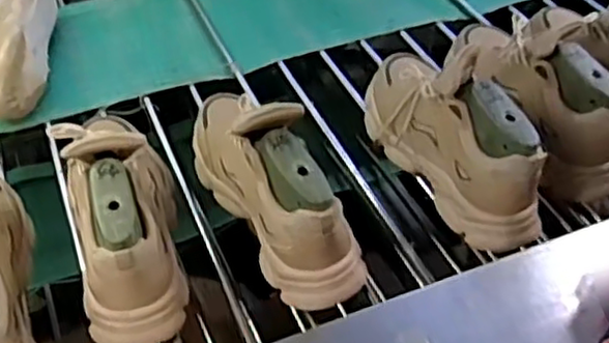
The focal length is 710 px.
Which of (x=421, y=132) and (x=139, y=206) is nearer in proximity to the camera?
(x=139, y=206)

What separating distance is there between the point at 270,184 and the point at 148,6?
0.577 meters

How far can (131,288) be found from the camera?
0.668m

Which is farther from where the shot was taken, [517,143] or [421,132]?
[421,132]

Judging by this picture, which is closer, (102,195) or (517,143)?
(102,195)

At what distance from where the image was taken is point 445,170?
0.835 metres

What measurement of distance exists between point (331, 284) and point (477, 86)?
280 mm

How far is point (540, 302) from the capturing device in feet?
2.435

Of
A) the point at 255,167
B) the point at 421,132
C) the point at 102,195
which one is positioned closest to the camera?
the point at 102,195

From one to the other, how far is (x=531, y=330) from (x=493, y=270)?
74mm

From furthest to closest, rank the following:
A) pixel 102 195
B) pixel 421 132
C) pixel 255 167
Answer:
pixel 421 132 > pixel 255 167 > pixel 102 195

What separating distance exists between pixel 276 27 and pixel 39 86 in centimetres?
38.8

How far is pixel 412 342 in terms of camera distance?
0.701m

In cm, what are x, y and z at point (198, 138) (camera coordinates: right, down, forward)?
(-13.2, -4.2, 87.2)

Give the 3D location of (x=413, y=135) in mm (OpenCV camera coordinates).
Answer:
(133, -46, 877)

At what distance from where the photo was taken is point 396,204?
1.334 metres

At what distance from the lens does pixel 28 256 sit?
2.536 feet

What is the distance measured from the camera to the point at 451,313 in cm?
72.1

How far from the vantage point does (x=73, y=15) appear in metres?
1.141

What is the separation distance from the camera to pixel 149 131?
3.275 ft

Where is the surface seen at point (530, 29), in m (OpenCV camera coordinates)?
(0.330, -0.210, 1.052)

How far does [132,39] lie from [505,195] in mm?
634

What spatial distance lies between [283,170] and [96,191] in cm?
18.5
